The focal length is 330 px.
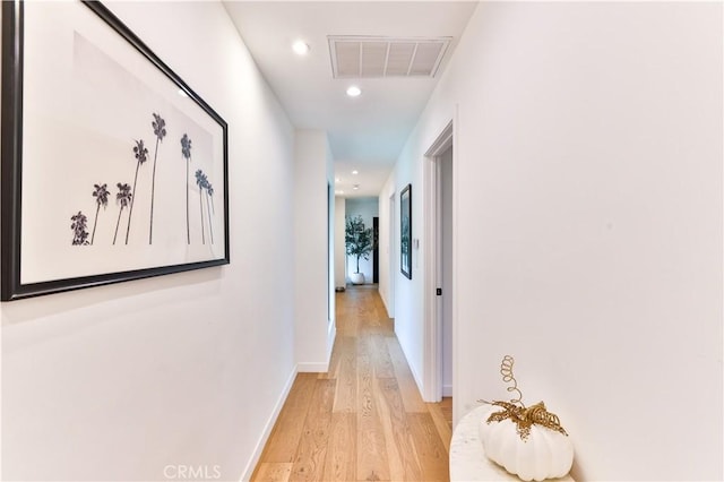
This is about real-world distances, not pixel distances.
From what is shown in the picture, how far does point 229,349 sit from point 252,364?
15.8 inches

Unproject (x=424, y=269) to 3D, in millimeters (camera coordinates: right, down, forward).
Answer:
(525, 241, 2775)

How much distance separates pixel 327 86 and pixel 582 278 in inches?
81.7

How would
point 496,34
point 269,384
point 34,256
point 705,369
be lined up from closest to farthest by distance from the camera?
point 705,369
point 34,256
point 496,34
point 269,384

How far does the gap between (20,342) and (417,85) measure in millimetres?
2383

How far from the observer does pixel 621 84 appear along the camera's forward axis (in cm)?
69

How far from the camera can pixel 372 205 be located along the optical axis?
30.6 ft

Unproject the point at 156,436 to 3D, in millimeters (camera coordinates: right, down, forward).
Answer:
(-641, 610, 1036)

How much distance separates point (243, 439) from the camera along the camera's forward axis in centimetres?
177

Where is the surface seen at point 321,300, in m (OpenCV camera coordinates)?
(-0.41, 0.60, 3.36)

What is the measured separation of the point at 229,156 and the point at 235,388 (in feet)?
3.82

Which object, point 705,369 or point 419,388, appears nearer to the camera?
point 705,369

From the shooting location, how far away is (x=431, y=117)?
2.49m

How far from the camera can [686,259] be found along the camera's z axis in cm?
57

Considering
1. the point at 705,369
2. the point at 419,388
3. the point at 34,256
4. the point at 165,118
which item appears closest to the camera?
the point at 705,369

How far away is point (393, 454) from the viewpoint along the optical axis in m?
2.05

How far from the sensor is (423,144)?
278 cm

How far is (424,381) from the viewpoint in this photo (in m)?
2.76

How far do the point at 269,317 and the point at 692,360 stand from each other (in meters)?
2.17

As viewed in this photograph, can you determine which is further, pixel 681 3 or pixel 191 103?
pixel 191 103

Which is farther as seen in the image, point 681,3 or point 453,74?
point 453,74

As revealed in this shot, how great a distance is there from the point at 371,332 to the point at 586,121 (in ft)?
14.1

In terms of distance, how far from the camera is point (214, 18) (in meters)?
1.45
